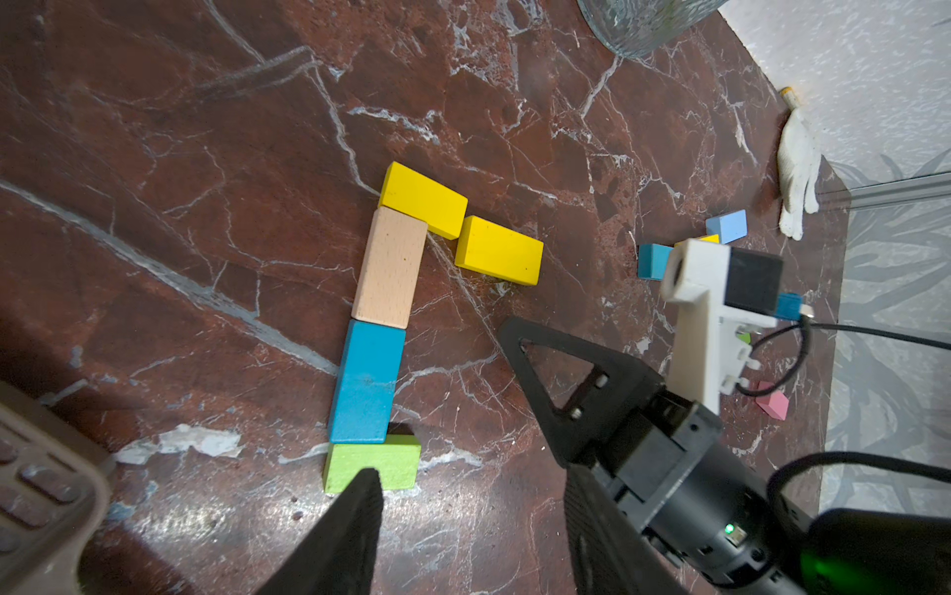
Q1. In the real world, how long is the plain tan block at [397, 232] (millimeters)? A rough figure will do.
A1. 59 millimeters

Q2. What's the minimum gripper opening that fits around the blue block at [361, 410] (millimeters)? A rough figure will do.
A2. 30 millimeters

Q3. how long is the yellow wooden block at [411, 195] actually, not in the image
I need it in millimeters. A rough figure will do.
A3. 50 millimeters

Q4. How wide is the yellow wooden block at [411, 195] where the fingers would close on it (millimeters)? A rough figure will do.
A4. 24 millimeters

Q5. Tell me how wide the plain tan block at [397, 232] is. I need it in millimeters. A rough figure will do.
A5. 30 millimeters

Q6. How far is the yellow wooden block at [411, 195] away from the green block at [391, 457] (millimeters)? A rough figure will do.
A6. 141 millimeters

